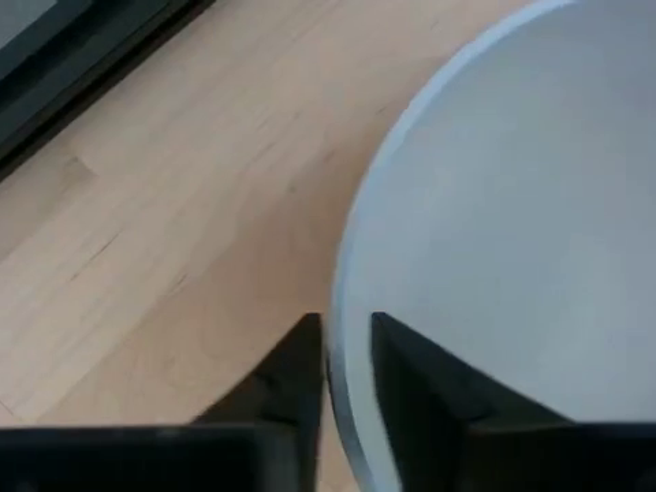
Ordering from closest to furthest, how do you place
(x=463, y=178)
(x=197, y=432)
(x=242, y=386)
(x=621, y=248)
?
(x=197, y=432)
(x=242, y=386)
(x=463, y=178)
(x=621, y=248)

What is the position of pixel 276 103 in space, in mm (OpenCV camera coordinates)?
(-18, -49, 150)

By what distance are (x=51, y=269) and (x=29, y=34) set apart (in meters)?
0.071

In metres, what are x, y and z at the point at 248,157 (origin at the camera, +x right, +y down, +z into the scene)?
(-0.027, -0.030, 0.150)

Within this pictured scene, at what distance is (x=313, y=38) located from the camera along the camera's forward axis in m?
0.151

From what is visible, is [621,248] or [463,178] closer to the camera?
[463,178]

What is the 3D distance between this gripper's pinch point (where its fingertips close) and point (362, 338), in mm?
9

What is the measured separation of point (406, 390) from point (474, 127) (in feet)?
0.219

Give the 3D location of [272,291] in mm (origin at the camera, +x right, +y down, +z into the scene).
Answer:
(-19, 16, 153)

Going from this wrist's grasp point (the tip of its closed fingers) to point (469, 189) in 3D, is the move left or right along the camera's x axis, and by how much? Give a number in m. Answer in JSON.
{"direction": "right", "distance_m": 0.034}

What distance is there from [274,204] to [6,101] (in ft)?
0.279

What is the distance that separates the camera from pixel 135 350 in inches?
5.75

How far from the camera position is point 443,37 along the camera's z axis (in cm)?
15.9

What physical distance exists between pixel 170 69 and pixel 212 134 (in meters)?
0.025

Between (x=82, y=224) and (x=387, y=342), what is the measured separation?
4.34 inches

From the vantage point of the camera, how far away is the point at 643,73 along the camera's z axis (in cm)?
11.5

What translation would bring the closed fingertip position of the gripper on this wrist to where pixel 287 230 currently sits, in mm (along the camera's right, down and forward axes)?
(-18, -26, 43)

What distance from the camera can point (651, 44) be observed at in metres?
0.111

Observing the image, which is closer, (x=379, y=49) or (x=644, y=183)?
(x=644, y=183)

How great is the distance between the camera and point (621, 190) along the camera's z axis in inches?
5.22

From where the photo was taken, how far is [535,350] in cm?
13.6

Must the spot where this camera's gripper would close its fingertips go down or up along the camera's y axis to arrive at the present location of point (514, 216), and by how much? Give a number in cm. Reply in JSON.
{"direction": "up", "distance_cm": 2.9}

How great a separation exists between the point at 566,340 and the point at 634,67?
7.7cm

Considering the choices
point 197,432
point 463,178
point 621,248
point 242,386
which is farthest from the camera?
point 621,248

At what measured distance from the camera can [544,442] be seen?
4.1cm

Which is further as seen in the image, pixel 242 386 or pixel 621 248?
pixel 621 248

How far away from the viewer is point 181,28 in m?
0.143
